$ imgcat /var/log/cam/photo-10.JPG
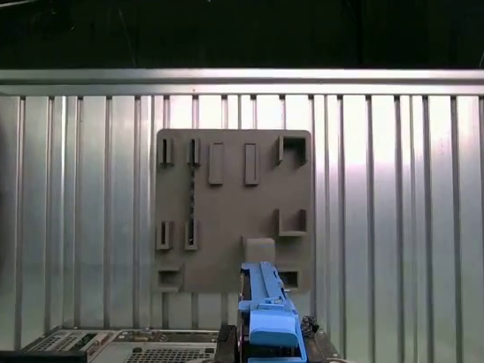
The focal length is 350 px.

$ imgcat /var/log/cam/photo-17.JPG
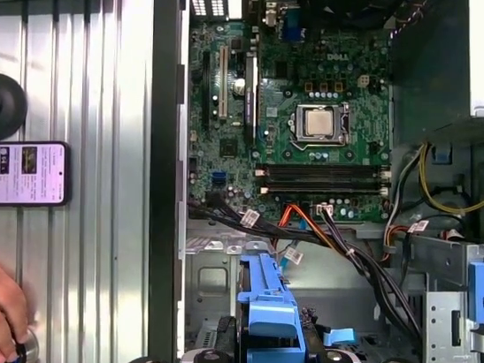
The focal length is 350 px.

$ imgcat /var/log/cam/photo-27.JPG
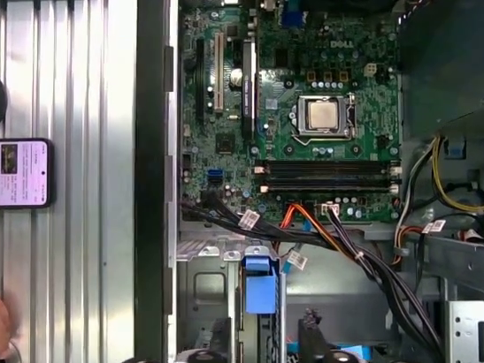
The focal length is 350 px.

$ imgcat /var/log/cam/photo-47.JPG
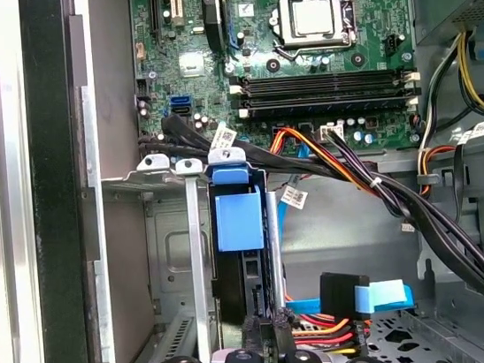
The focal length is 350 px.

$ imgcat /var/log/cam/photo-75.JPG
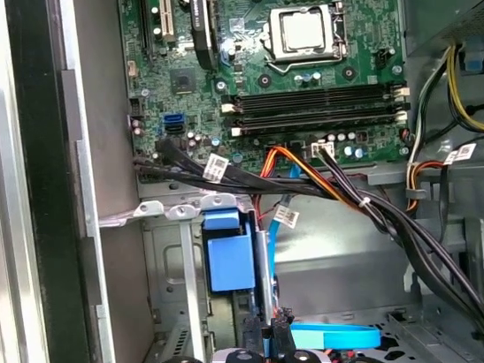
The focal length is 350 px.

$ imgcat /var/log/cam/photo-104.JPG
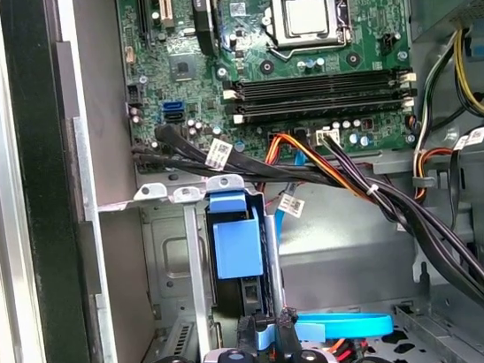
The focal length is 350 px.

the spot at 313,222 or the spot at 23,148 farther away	The spot at 313,222.
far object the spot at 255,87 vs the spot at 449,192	The spot at 255,87.
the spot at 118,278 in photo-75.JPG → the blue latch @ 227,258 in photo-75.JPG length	11.0 cm.
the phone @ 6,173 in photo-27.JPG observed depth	39.5 cm.
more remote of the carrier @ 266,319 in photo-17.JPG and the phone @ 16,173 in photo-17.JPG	The phone.
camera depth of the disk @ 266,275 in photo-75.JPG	18.1 cm.
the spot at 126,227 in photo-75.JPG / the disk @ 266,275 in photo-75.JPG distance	14.3 cm.
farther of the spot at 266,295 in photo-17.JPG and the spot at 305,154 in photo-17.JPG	The spot at 305,154 in photo-17.JPG.
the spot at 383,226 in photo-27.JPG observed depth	39.6 cm.
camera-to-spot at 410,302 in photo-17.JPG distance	41.5 cm.
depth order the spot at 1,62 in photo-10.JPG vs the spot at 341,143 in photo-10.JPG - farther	The spot at 1,62 in photo-10.JPG.
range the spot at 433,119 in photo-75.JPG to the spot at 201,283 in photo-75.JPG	26.6 cm.
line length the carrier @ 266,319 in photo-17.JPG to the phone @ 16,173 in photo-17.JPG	42.4 cm.
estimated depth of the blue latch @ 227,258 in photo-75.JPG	17.0 cm.
